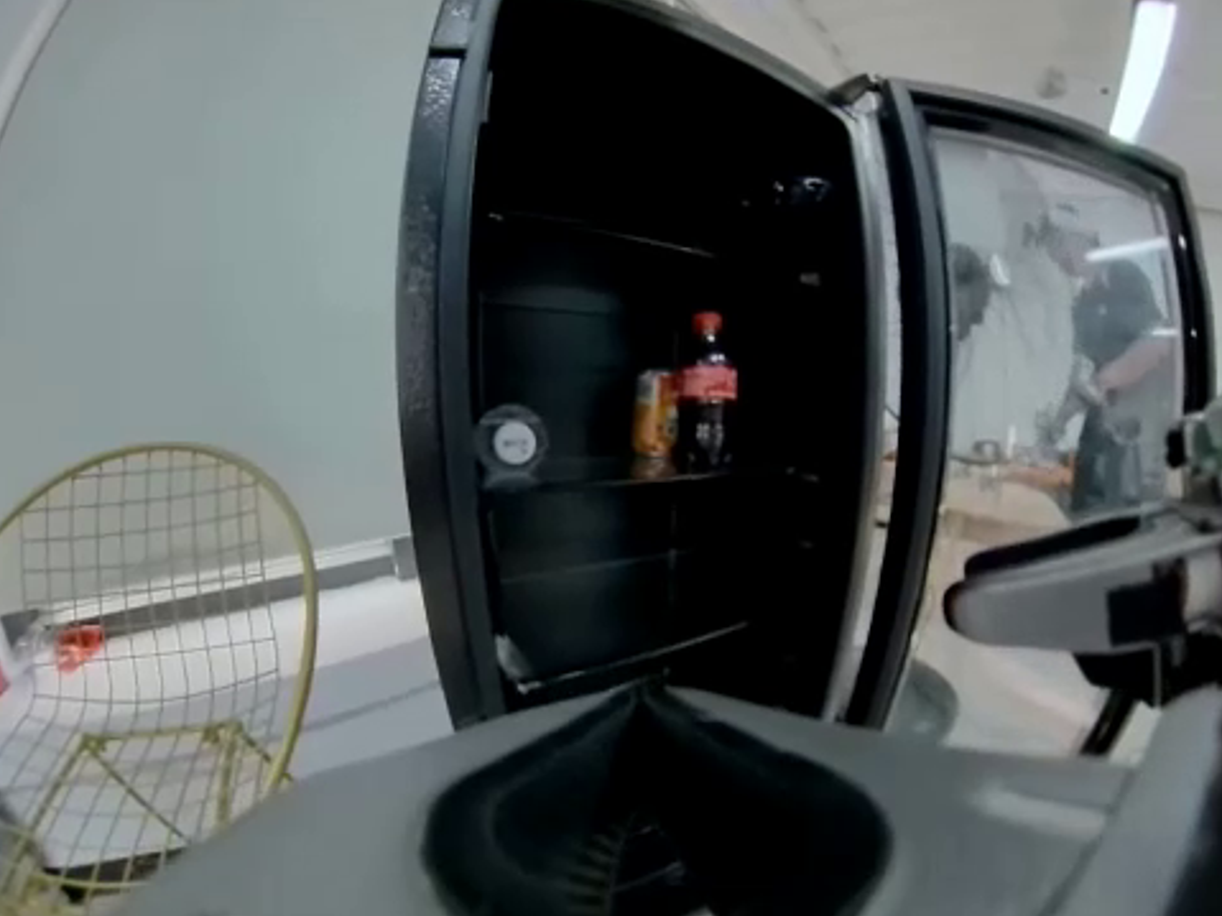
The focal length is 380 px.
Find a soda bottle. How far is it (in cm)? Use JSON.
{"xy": [707, 386], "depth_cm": 37.6}
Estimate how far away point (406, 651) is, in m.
0.571
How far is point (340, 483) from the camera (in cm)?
65.8
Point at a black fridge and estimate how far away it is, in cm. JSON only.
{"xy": [758, 182], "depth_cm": 33.8}
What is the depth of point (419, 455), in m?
0.167
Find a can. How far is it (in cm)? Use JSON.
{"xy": [656, 396], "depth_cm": 47.1}
